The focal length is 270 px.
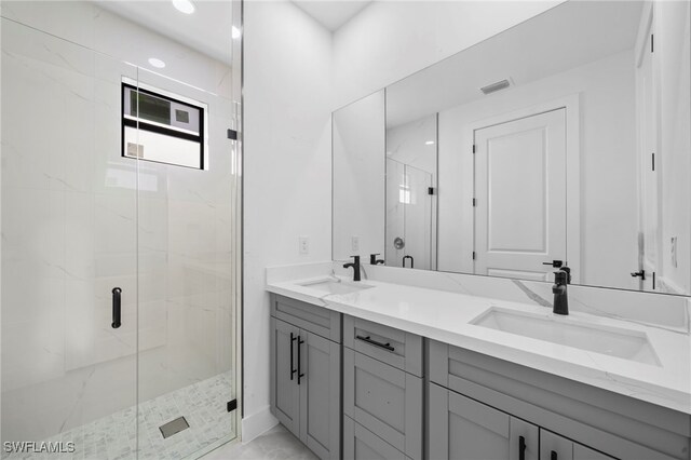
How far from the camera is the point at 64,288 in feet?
4.48

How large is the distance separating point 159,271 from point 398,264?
1459 mm

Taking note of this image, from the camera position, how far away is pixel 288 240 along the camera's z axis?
1919mm

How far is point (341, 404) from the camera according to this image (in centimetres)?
129

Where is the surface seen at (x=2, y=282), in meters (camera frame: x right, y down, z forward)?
(-1.55, 0.24, 1.24)

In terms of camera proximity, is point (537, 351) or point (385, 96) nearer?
point (537, 351)

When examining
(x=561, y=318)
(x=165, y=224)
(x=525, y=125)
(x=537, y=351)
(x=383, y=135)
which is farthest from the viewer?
(x=383, y=135)

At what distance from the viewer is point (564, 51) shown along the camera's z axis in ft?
3.94

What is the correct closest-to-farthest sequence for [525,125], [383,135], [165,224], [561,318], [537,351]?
[537,351] → [561,318] → [525,125] → [165,224] → [383,135]

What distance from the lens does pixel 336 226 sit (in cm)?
218

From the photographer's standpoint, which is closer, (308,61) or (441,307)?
(441,307)

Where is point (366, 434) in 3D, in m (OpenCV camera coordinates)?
(0.09, 0.88, 1.19)

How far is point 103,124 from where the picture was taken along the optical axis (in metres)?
1.42

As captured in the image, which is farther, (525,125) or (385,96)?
(385,96)

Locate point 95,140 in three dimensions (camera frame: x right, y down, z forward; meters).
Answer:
(-1.29, -0.46, 1.41)

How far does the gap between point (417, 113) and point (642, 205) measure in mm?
1147

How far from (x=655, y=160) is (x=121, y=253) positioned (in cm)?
241

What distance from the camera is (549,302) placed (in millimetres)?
1217

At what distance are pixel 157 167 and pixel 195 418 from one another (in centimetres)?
148

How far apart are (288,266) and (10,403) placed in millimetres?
1422

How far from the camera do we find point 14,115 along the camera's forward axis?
4.10ft

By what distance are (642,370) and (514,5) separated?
5.23 feet

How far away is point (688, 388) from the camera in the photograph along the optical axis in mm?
580
